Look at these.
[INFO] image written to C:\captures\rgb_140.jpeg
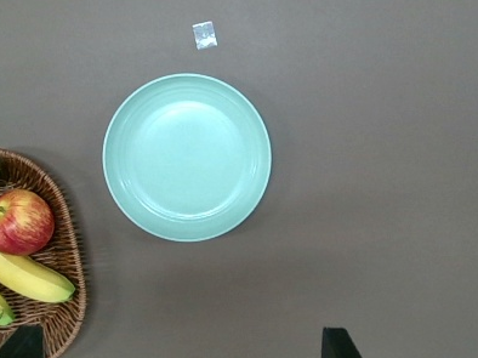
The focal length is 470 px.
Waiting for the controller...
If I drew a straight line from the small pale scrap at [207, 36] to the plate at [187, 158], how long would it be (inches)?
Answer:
about 5.8 inches
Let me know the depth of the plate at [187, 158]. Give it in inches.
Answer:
about 22.3 inches
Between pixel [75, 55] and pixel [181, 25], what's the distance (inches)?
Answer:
about 5.2 inches
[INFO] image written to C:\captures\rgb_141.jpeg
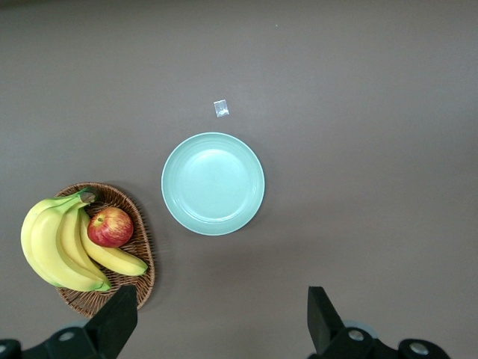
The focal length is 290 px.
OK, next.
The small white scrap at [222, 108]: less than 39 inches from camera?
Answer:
yes
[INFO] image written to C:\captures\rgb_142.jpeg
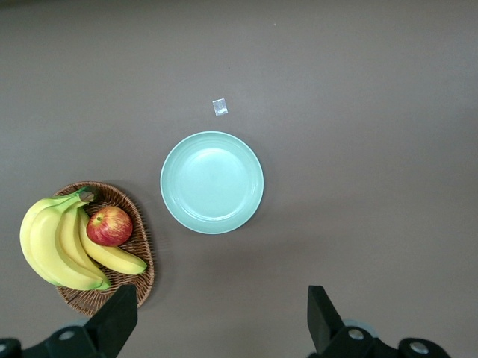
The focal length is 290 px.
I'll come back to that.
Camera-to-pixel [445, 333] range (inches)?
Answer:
about 23.5 inches
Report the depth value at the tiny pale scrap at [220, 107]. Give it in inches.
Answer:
about 22.1 inches
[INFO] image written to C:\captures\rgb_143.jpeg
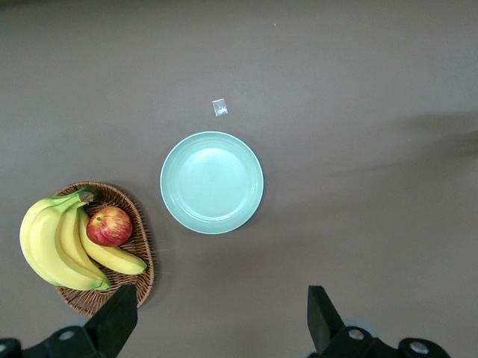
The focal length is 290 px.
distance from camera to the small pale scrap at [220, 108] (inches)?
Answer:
about 22.1 inches
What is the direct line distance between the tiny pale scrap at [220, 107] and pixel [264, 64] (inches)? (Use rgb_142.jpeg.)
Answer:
about 4.6 inches
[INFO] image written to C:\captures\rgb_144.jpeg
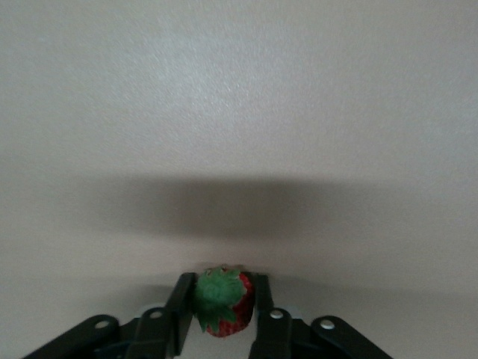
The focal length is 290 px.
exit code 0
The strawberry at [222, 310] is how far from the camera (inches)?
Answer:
about 5.3 inches
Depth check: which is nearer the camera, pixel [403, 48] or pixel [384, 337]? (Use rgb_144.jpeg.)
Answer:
pixel [403, 48]
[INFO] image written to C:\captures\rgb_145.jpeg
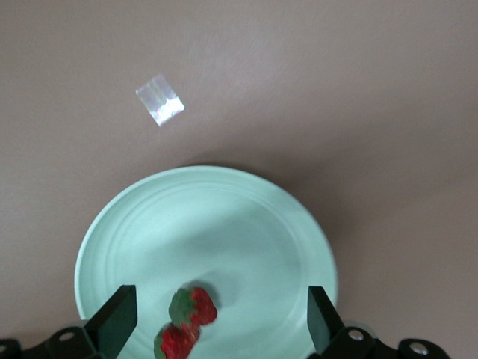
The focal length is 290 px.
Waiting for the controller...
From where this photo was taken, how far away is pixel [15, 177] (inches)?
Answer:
about 8.9 inches
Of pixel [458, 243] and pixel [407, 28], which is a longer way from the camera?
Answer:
pixel [458, 243]
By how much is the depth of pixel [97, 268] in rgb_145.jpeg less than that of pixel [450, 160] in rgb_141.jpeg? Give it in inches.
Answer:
13.4 inches
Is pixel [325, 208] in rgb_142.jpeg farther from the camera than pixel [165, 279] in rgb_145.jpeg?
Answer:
yes
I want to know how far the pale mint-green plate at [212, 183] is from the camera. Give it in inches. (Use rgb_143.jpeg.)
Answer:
about 22.4 inches
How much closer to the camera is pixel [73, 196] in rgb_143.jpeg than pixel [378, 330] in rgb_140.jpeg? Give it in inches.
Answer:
4.3 inches
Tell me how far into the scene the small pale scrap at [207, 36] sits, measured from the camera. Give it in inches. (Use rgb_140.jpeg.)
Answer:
about 21.8 inches
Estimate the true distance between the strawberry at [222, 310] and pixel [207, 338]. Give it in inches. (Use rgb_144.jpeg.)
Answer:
about 1.4 inches
